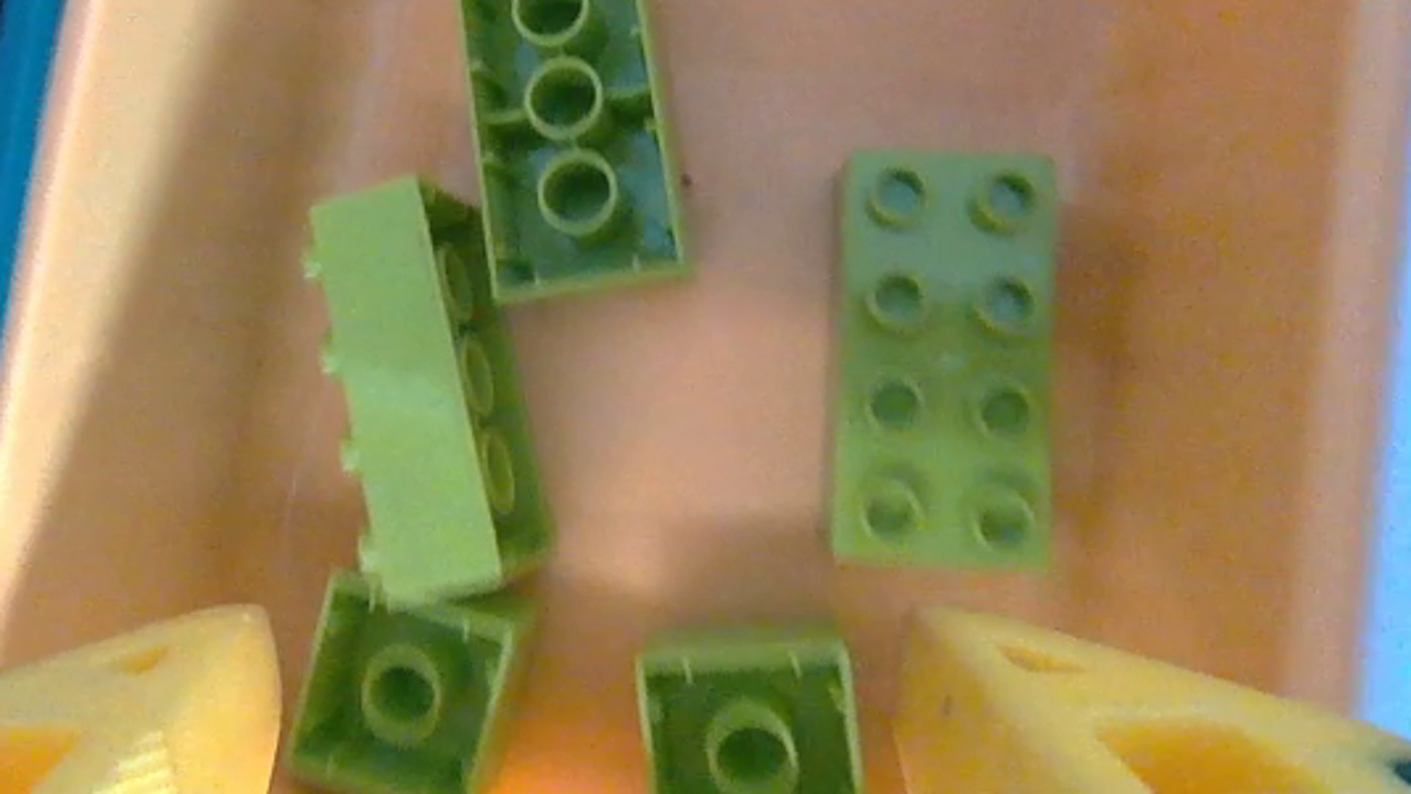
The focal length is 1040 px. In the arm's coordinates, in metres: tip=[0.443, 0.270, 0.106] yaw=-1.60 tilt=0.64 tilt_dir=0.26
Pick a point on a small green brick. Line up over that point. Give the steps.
Small green brick: at (747, 710)
Going straight down, the gripper lands at: (689, 550)
Offset right in the image ≈ 0.011 m
Offset up in the image ≈ -0.021 m
Image right, in the arm's axes = (cos(yaw), sin(yaw)) = (cos(-1.60), sin(-1.60)) = (-0.029, -1.000)
Image up, in the arm's axes = (-sin(yaw), cos(yaw)) = (1.000, -0.029)
Move = offset right × image right + offset up × image up = 0.011 × (-0.029, -1.000) + (-0.021) × (1.000, -0.029) = (-0.021, -0.010) m
New position = tip + move = (0.443, 0.270) + (-0.021, -0.010) = (0.422, 0.260) m
Length of the move = √((-0.021)² + (-0.010)²) = 0.023 m
Lined up already (within 0.02 m)? 0.023 ≥ 0.02, so no
